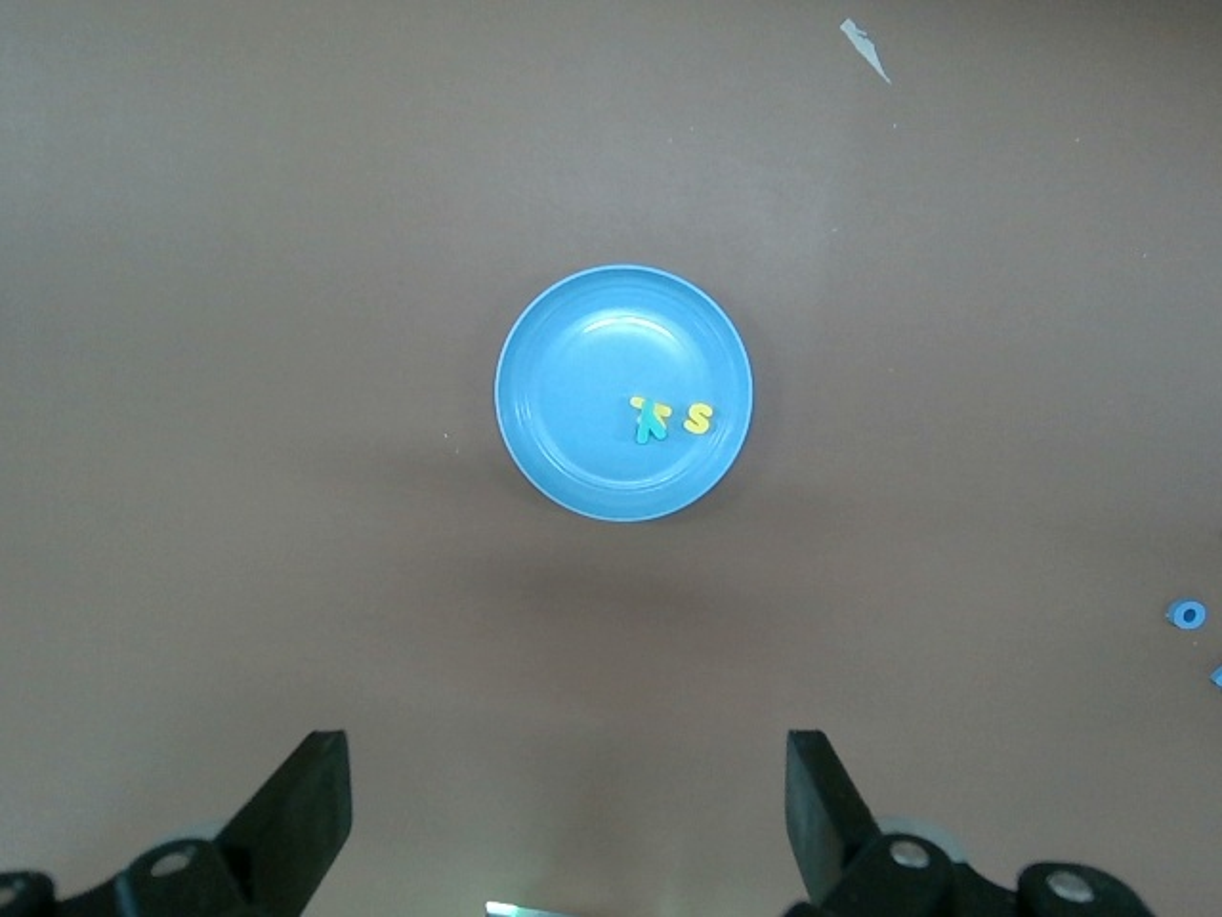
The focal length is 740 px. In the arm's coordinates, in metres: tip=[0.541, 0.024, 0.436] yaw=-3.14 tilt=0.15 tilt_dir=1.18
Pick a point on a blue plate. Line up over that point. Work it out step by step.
Blue plate: pixel (573, 383)
Spot straight below the gripper: (634, 421)
Offset right in the picture ≈ -0.048 m
Offset up in the picture ≈ 0.032 m
Picture right, in the arm's axes = (cos(yaw), sin(yaw)) = (cos(-3.14), sin(-3.14)) = (-1.000, -0.002)
Picture up, in the arm's axes = (-sin(yaw), cos(yaw)) = (0.002, -1.000)
Move = offset right × picture right + offset up × picture up = -0.048 × (-1.000, -0.002) + 0.032 × (0.002, -1.000) = (0.048, -0.032) m
Goal = tip + move = (0.541, 0.024) + (0.048, -0.032) = (0.589, -0.008) m
Distance to move = √(0.048² + (-0.032)²) = 0.058 m
Already lined up (within 0.02 m)? 0.058 ≥ 0.02, so no
